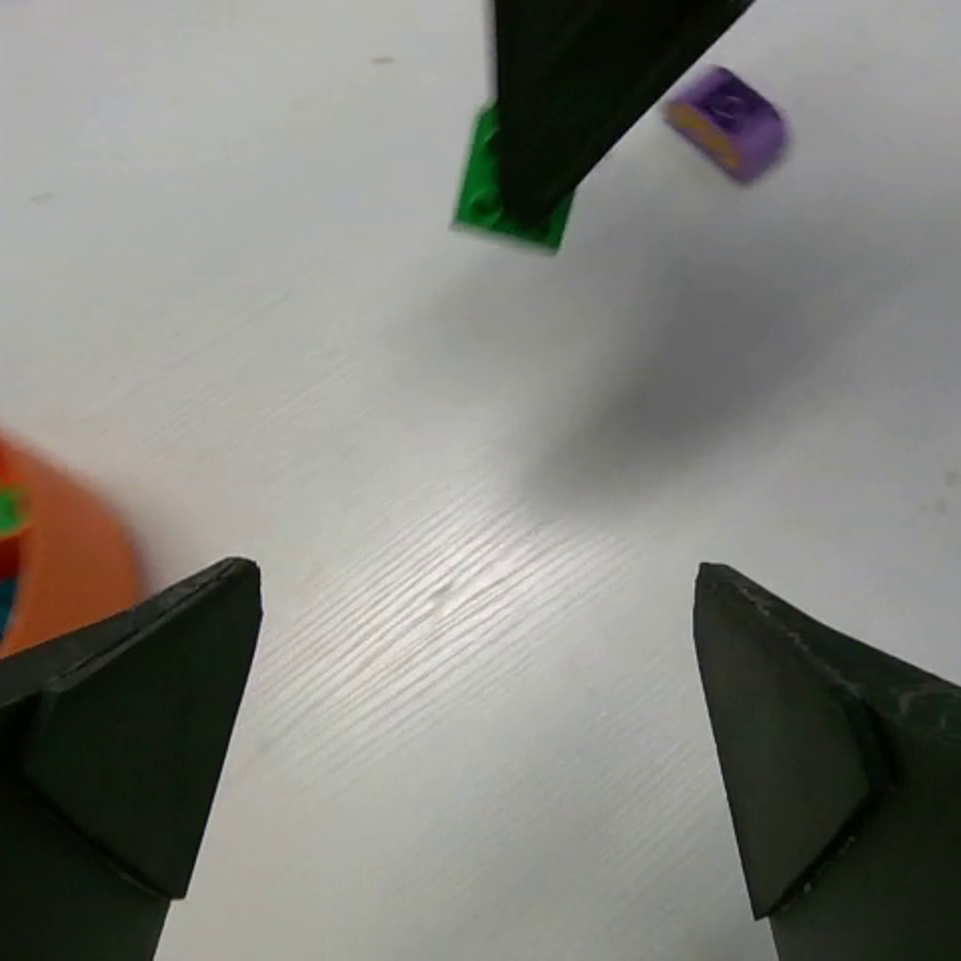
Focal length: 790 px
To swap the purple brick at pixel (719, 111) and the green lego at pixel (479, 211), which way should someone at the camera slide the purple brick at pixel (719, 111), left or right? Format: JSON

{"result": "left"}

Which way would a fan aimed from the green lego at pixel (479, 211) at the purple brick at pixel (719, 111) push the air, left or right as seen by the camera? Format: JSON

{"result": "right"}

Would the purple brick at pixel (719, 111) need a longer hook than the green lego at pixel (479, 211) to pull it in to the camera? Format: JSON

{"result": "yes"}

